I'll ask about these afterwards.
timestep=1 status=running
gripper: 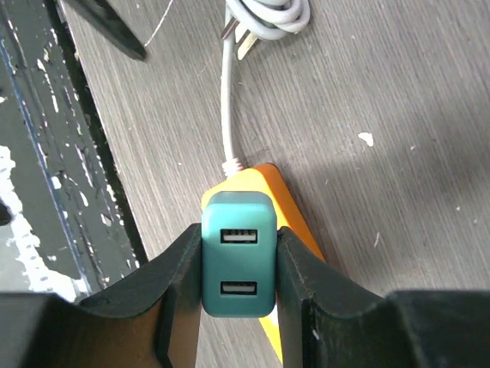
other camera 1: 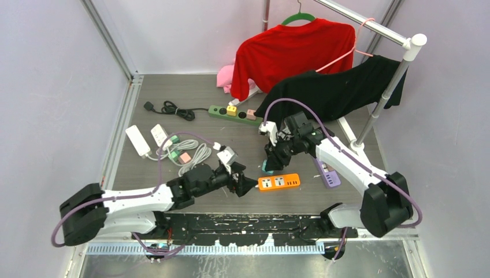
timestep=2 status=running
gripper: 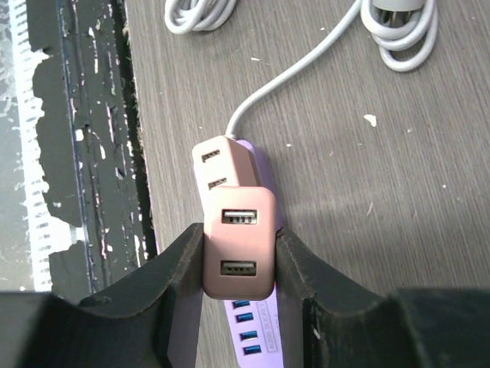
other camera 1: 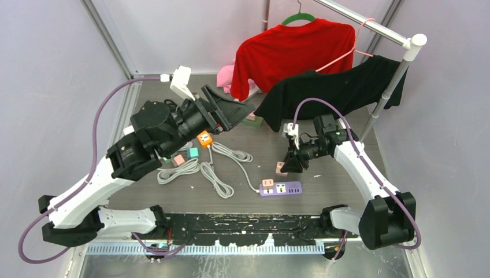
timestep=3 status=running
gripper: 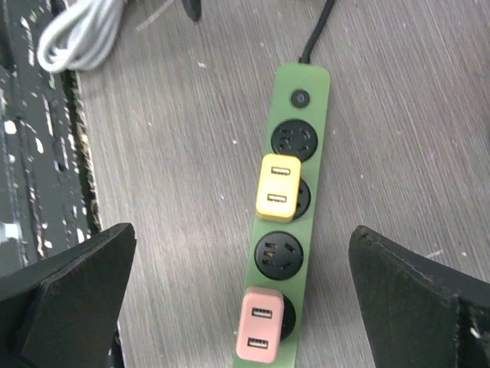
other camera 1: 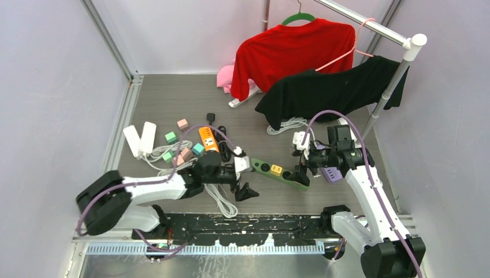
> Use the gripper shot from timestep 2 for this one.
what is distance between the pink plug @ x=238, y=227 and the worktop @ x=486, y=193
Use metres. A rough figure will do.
0.20 meters
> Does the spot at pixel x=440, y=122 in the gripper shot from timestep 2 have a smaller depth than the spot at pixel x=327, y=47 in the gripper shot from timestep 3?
yes
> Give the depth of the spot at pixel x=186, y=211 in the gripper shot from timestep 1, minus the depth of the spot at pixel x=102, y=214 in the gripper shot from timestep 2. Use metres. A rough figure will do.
-0.05 meters
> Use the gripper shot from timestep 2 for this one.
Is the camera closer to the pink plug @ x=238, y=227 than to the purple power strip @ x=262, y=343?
yes
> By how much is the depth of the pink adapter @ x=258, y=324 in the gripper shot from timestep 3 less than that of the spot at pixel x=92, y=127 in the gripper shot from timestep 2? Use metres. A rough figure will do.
0.13 meters
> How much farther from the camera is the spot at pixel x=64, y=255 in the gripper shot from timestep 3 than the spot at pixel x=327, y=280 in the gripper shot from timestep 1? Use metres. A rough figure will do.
0.02 meters
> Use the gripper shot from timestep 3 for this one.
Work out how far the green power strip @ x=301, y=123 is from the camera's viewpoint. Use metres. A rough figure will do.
0.29 meters
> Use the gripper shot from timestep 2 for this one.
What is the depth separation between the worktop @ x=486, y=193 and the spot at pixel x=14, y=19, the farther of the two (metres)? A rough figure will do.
0.16 meters
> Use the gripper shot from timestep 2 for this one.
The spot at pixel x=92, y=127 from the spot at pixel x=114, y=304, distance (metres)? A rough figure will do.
0.31 meters
